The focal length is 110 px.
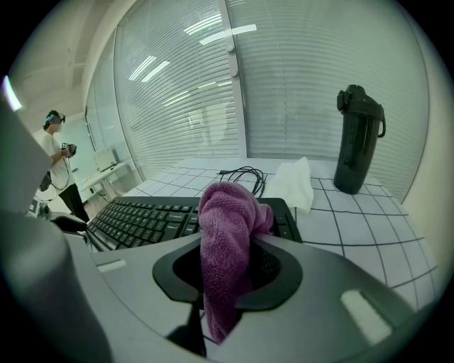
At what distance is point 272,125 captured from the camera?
14.64 inches

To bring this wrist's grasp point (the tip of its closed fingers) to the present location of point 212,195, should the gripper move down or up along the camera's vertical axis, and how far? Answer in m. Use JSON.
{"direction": "up", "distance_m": 0.040}

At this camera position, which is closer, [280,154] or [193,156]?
[280,154]

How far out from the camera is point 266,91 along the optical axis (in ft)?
1.036

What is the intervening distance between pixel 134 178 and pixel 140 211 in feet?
4.431

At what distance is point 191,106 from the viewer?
17.31 inches

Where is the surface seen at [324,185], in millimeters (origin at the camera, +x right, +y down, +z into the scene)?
(224, 14, 198)

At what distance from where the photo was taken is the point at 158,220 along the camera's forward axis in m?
0.150

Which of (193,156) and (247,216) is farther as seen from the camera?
(193,156)

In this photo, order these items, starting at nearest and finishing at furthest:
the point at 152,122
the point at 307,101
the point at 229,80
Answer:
the point at 307,101 → the point at 229,80 → the point at 152,122

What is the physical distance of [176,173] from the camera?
0.390 meters

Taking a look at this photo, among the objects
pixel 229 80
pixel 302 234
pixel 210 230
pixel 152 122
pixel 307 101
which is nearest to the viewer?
pixel 210 230

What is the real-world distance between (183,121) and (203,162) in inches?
10.19

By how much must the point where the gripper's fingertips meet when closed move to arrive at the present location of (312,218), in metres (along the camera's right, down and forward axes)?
(0.140, 0.009, 0.031)

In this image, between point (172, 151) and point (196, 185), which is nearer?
point (196, 185)

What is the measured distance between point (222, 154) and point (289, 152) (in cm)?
29.8

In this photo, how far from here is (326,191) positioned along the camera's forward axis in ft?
0.587

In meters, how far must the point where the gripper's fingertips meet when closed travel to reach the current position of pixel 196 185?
0.200

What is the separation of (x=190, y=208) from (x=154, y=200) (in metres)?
0.097

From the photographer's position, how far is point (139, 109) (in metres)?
0.563

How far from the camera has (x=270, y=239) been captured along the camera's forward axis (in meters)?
0.080

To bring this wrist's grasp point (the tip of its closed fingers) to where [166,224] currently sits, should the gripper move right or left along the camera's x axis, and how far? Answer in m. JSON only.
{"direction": "left", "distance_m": 0.086}

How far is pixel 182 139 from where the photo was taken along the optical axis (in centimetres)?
55.0

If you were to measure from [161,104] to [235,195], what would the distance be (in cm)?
71.9

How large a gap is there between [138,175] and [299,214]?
4.493 ft

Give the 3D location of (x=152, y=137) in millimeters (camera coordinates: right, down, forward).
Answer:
(-527, -297, 637)

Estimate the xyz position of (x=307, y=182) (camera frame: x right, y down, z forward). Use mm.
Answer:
(161, 7, 187)
